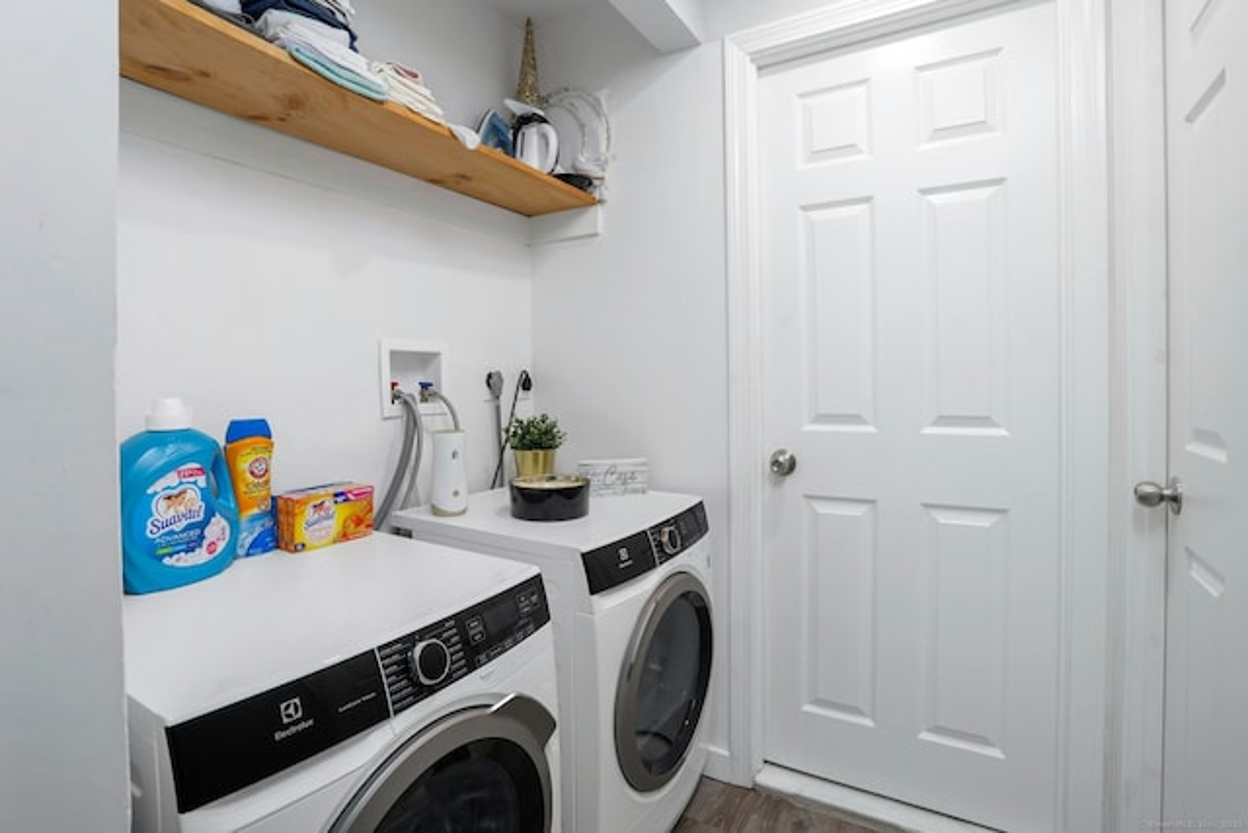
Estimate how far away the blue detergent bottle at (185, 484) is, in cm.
103.0
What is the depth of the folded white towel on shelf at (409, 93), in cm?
129.2
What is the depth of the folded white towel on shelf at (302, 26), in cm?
108.0
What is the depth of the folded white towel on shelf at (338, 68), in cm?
110.5
